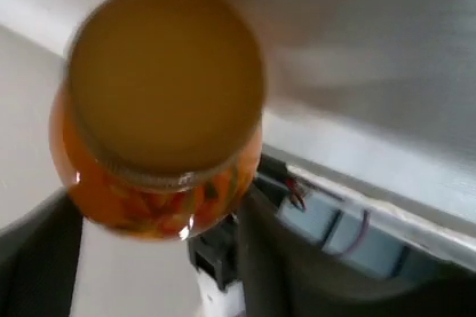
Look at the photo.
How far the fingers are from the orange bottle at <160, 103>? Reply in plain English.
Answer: Distance from the claw tips to the orange bottle at <160, 103> is estimated at 62 millimeters.
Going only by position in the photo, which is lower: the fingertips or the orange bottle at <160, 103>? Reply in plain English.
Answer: In the photo, the fingertips appear lower than the orange bottle at <160, 103>.
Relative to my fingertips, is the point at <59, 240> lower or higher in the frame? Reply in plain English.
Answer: In the frame, the point at <59, 240> appears lower than the fingertips.
